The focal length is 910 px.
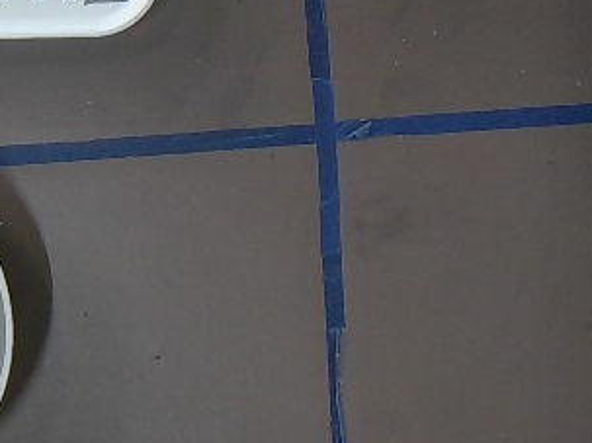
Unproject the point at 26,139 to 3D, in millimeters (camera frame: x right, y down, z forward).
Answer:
(-131, -40, 445)

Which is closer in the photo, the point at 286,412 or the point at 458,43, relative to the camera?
the point at 458,43

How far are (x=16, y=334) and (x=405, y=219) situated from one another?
0.20 metres

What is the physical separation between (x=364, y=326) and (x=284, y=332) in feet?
0.14

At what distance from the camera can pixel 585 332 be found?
47.3 cm

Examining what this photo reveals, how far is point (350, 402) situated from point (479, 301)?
85 millimetres

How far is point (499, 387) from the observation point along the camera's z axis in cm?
47.7

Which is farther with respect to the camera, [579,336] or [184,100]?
[579,336]

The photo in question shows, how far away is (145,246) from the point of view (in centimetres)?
45.6

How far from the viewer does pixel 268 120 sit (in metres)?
0.45

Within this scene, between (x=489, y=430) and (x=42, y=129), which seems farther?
(x=489, y=430)

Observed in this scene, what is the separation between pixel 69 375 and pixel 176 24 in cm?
18.5

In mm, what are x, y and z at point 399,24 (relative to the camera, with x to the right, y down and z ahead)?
(51, -97, 443)

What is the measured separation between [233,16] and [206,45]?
0.02m

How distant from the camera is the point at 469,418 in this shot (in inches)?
18.87

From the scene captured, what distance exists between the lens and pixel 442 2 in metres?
0.44

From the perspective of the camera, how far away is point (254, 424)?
475mm

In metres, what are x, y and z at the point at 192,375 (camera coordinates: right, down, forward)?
(-0.053, 0.079, 0.469)

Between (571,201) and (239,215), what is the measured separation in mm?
169

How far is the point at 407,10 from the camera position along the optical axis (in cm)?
44.2

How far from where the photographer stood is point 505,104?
45.1cm
